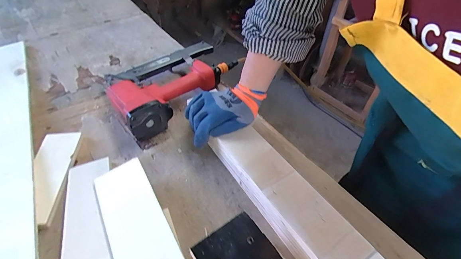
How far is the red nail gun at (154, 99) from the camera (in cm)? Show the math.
Edge pixels: (112, 104), (244, 57)
True size ≈ 35.2 cm
Size in pixels = √((244 - 112)² + (104 - 57)²) = 140 px
Focal length ≈ 260 px
Distance from the camera = focal length · true size / size in pixels = 260 · 35.2 / 140 = 65.4 cm
